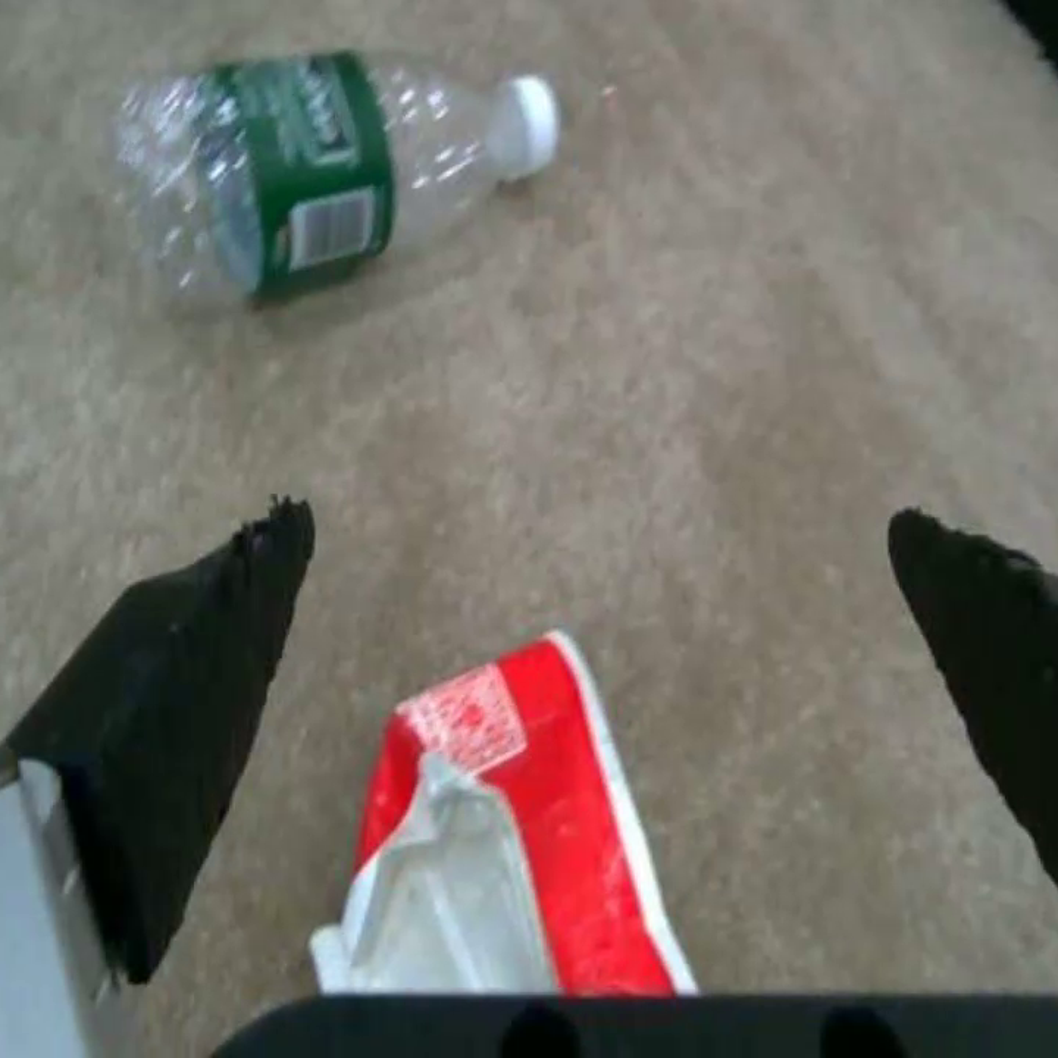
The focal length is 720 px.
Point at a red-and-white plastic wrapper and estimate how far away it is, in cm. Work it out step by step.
Location: (504, 872)
Opposite edges: (347, 904), (634, 808)
Apparent size = √((634 - 347)² + (904 - 808)²) = 303 px
Real size ≈ 8.8 cm
Depth = focal length · real size / apparent size = 720 · 8.8 / 303 = 20.9 cm
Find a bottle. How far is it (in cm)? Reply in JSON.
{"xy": [275, 171], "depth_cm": 25.0}
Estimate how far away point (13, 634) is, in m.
0.210
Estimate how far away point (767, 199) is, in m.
0.417
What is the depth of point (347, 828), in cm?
22.0
